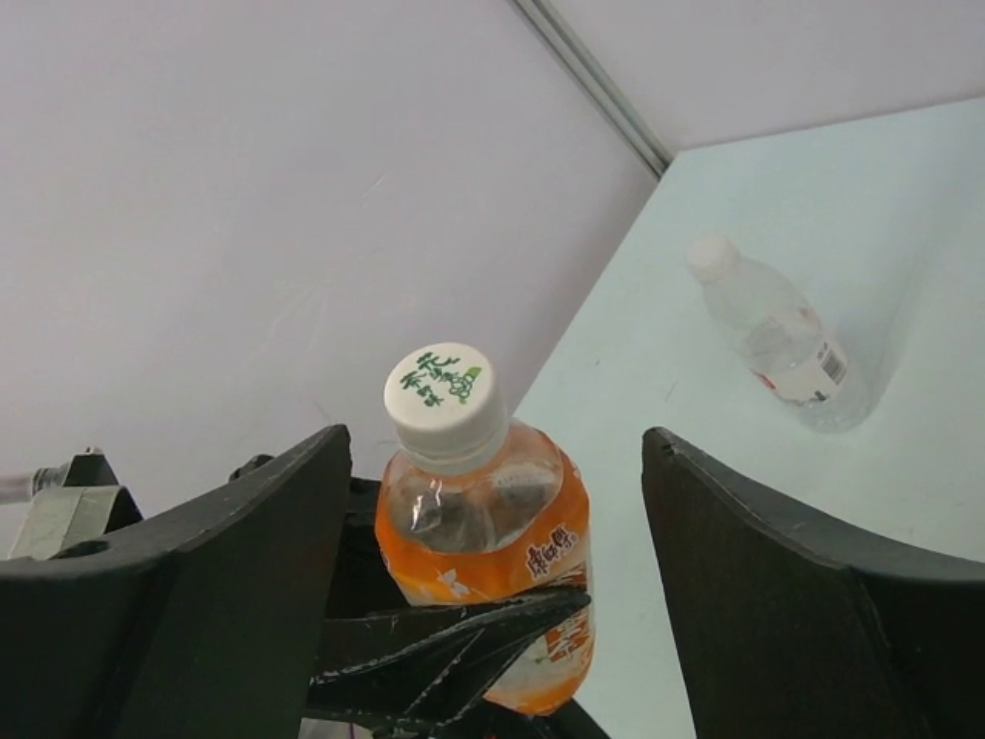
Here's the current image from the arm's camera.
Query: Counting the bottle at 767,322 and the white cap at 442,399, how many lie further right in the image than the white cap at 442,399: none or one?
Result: One
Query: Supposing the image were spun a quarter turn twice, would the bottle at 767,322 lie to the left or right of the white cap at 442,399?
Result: Left
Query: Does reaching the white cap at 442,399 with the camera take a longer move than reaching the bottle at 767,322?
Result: No
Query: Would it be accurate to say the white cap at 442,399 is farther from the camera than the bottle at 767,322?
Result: No
